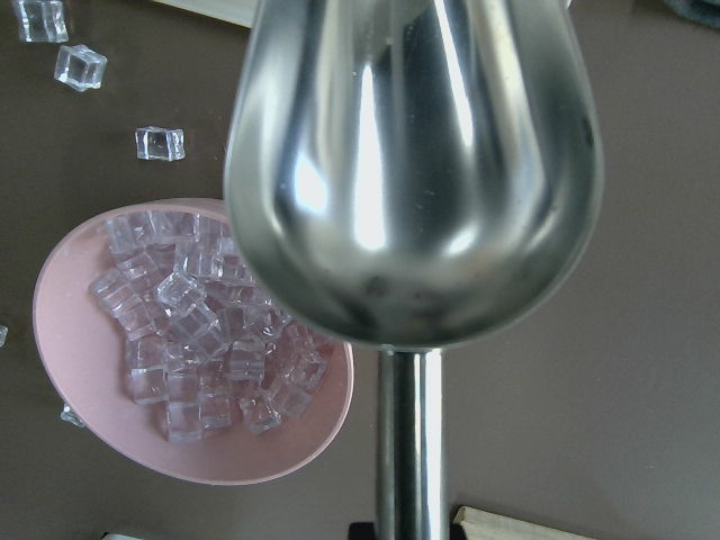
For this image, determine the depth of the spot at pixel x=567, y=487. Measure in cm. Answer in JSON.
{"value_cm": 44.2}

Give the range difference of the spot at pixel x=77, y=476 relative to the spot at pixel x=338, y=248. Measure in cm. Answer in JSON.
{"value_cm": 36.7}

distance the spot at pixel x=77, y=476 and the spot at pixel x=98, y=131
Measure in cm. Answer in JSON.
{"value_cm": 35.1}

